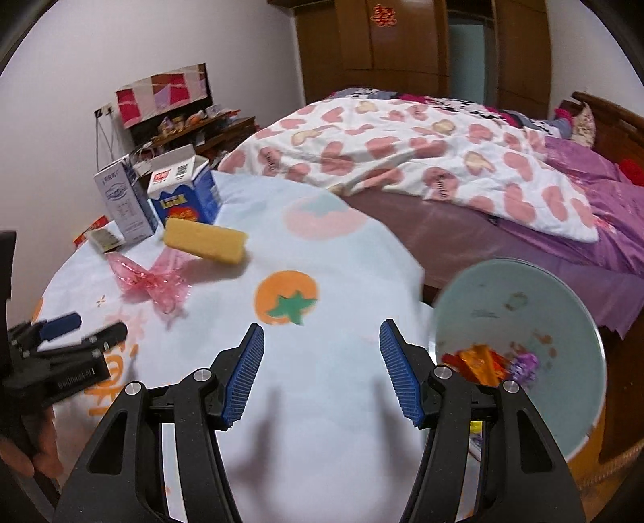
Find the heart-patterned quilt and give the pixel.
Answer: (403, 149)
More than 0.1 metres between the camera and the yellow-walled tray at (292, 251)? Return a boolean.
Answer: I don't see the yellow-walled tray anywhere in the frame.
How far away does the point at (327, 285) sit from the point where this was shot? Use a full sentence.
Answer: Along the camera's viewing axis, the point at (327, 285) is 0.204 metres out.
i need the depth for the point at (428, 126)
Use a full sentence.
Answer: By my estimate, the point at (428, 126) is 0.825 metres from the camera.
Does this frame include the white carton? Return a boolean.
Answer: True
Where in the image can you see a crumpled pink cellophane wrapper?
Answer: (149, 282)
